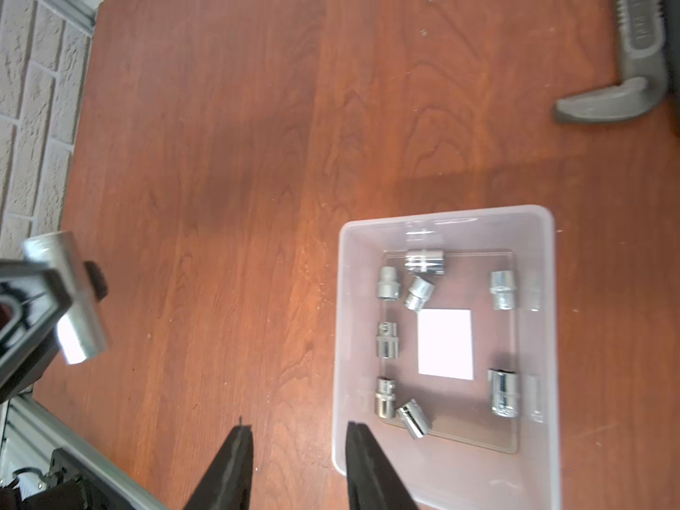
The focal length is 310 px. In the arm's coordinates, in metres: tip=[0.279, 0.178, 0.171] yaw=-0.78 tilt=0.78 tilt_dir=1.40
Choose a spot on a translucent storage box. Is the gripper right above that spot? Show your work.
Translucent storage box: at (482, 469)
Where the gripper would land: (407, 370)
Error right in the picture ~ 0.046 m
Error up in the picture ~ -0.056 m
Picture right, in the arm's axes = (cos(yaw), sin(yaw)) = (cos(-0.78), sin(-0.78)) = (0.711, -0.703)
Picture up, in the arm's axes = (-sin(yaw), cos(yaw)) = (0.703, 0.711)
Move = error right * picture right + error up * picture up = 0.046 * (0.711, -0.703) + (-0.056) * (0.703, 0.711) = (-0.007, -0.072) m
Goal = tip + move = (0.279, 0.178) + (-0.007, -0.072) = (0.272, 0.106) m
Distance to move = sqrt((-0.007)**2 + (-0.072)**2) = 0.072 m
Lined up (within 0.02 m)? 0.072 >= 0.02, so no
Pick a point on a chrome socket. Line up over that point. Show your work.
Chrome socket: at (387, 330)
Where the gripper would land: (407, 370)
Error right in the picture ~ -0.013 m
Error up in the picture ~ 0.028 m
Picture right, in the arm's axes = (cos(yaw), sin(yaw)) = (cos(-0.78), sin(-0.78)) = (0.711, -0.703)
Picture up, in the arm's axes = (-sin(yaw), cos(yaw)) = (0.703, 0.711)
Move = error right * picture right + error up * picture up = -0.013 * (0.711, -0.703) + 0.028 * (0.703, 0.711) = (0.010, 0.029) m
Goal = tip + move = (0.279, 0.178) + (0.010, 0.029) = (0.289, 0.207) m
Distance to move = sqrt(0.010**2 + 0.029**2) = 0.031 m
Lined up before moving (within 0.02 m)? 0.031 >= 0.02, so no
